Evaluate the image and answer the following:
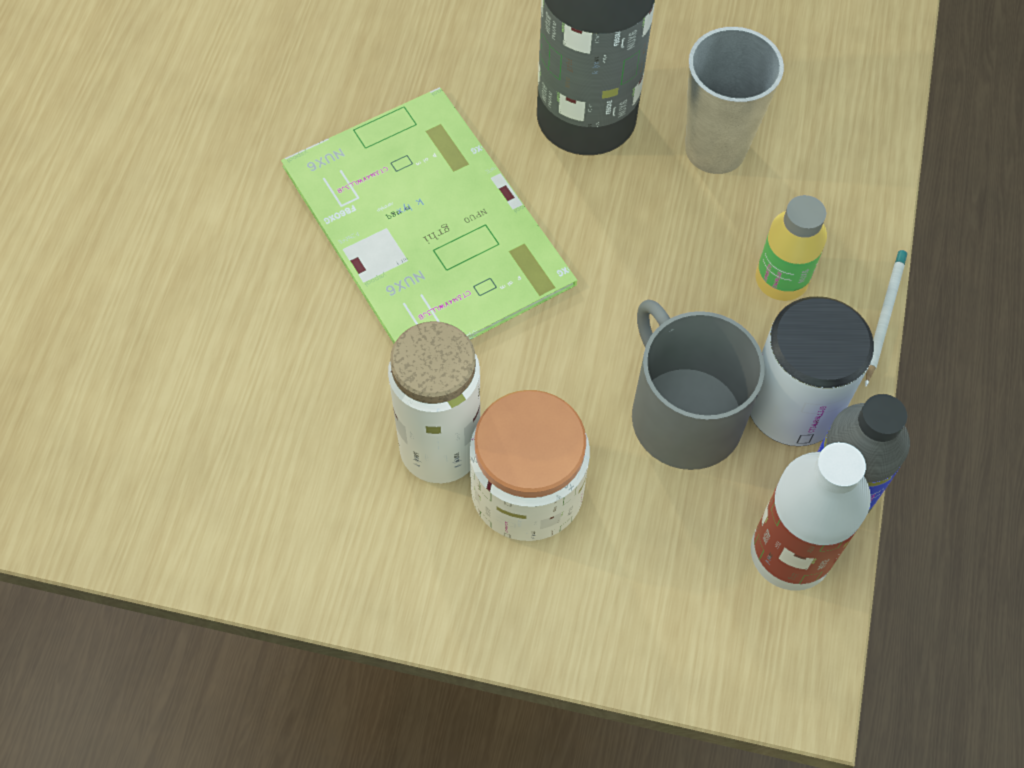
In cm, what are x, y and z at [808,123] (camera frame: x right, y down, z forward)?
(25.9, -22.7, 119.8)

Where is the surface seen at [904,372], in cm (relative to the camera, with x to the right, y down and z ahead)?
(59.3, -1.7, 207.3)

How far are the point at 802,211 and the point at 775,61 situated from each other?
0.137 metres

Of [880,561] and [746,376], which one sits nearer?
[746,376]

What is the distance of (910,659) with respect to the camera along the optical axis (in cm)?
187.6

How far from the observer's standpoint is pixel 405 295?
3.624 feet

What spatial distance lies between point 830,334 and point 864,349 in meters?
0.026

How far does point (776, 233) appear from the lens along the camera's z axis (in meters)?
1.060

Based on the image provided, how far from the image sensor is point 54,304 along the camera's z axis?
3.633ft

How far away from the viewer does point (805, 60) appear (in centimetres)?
122.9

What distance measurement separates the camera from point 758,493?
1.042 meters

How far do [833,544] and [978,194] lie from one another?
146.6 cm

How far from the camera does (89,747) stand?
1809 mm

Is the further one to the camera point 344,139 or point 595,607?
point 344,139

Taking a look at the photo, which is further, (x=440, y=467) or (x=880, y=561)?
(x=880, y=561)

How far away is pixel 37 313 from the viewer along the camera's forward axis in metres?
1.104

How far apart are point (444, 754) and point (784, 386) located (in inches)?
39.35
